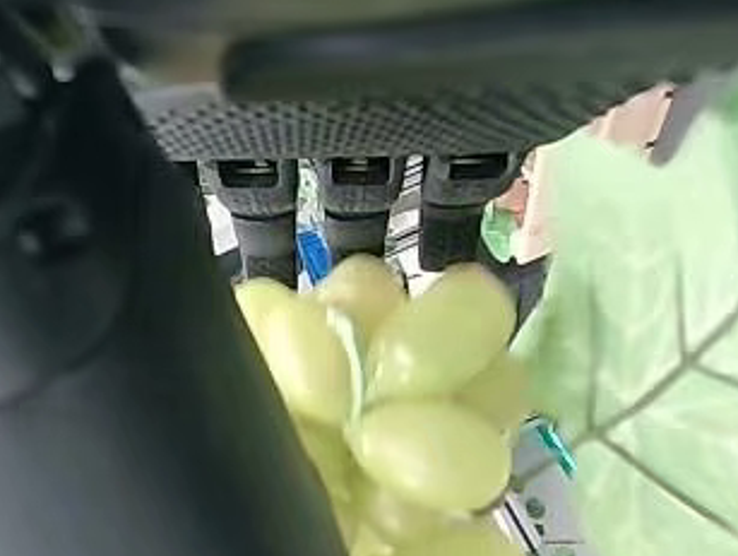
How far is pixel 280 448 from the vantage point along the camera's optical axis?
7.2 centimetres

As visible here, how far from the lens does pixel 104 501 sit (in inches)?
2.33

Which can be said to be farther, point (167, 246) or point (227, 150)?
point (227, 150)

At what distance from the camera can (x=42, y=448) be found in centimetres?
5.5

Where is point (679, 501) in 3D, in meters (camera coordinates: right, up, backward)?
(0.057, -0.042, -0.140)

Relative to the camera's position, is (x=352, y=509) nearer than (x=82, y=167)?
No

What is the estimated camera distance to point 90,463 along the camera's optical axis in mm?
58

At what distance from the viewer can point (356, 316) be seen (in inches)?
5.74

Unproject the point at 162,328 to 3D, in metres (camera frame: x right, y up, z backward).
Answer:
(-0.018, -0.004, -0.060)

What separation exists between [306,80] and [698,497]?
0.114 m

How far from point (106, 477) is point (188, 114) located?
0.040 m

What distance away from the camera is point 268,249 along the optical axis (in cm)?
15.6

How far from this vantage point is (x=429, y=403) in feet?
0.426

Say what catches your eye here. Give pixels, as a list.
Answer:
- grapes (402,451)
- leaf (703,379)

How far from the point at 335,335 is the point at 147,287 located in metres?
0.086

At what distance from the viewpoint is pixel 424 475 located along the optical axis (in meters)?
0.121

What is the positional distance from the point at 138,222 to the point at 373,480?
0.255ft
